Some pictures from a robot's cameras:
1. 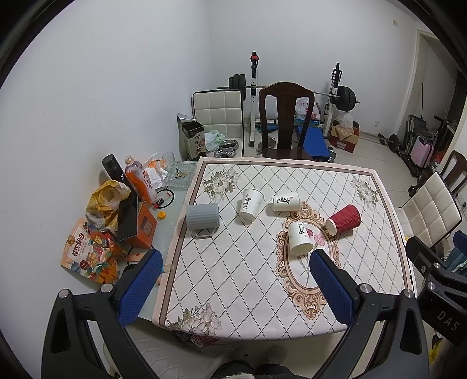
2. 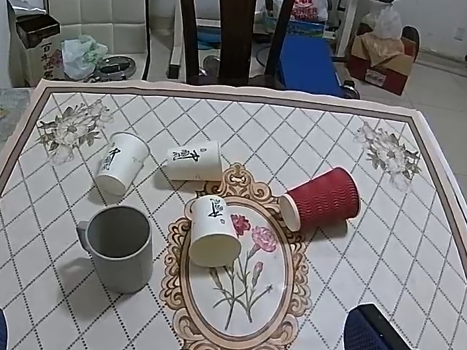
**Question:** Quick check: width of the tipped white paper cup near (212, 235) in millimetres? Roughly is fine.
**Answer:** 62 mm or so.

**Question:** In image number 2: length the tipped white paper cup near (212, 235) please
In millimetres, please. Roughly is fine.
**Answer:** That's around 106 mm.

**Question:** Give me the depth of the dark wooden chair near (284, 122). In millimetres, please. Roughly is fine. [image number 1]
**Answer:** Estimated at 1252 mm.

